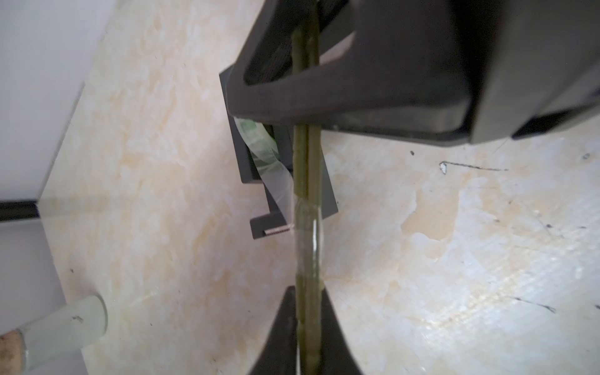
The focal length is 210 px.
[request] Needed: the hand-frame displacement taking the fingertips to the black tape dispenser at (242, 155).
A. 4.0 centimeters to the left; 3.9 centimeters down; 7.0 centimeters forward
B. 4.0 centimeters to the left; 3.9 centimeters up; 7.0 centimeters forward
C. 4.0 centimeters to the right; 3.9 centimeters down; 7.0 centimeters forward
D. 4.0 centimeters to the right; 3.9 centimeters up; 7.0 centimeters forward
[reply] B.
